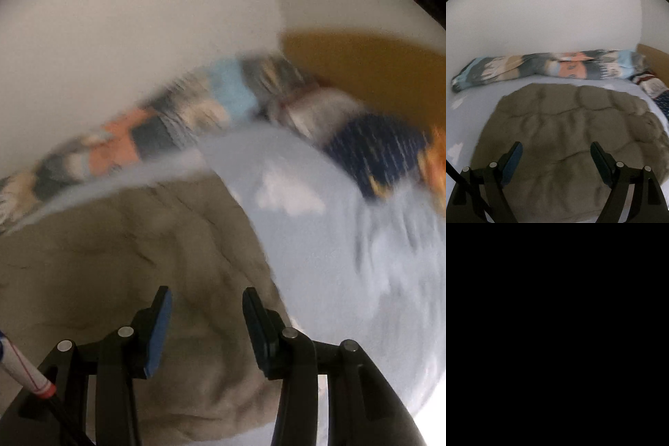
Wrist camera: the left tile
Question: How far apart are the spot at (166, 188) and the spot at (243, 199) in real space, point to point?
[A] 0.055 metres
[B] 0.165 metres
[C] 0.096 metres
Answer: B

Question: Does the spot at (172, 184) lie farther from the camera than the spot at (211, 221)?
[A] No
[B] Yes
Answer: B

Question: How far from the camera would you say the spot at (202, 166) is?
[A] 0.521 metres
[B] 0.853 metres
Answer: A

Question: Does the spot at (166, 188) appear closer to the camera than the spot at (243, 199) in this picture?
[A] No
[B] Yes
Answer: B

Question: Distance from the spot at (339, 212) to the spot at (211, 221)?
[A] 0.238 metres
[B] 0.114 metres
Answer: A

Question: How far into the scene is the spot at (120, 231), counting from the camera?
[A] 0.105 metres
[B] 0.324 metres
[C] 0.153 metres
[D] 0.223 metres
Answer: D

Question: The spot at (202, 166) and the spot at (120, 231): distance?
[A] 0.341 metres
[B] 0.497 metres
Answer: A

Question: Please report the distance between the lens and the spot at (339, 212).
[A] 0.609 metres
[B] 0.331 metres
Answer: B

